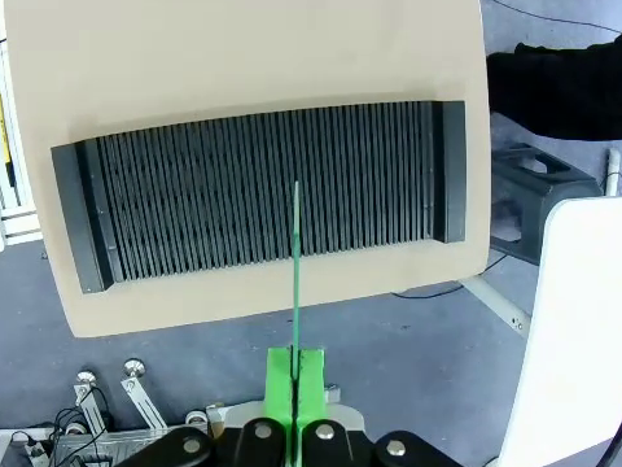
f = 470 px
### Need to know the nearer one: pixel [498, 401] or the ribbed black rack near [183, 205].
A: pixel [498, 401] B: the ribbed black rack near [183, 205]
B

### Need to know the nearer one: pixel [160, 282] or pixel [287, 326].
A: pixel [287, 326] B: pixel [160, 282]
B

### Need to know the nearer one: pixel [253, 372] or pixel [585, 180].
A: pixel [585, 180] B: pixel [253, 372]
A

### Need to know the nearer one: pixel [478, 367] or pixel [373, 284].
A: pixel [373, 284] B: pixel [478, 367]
A

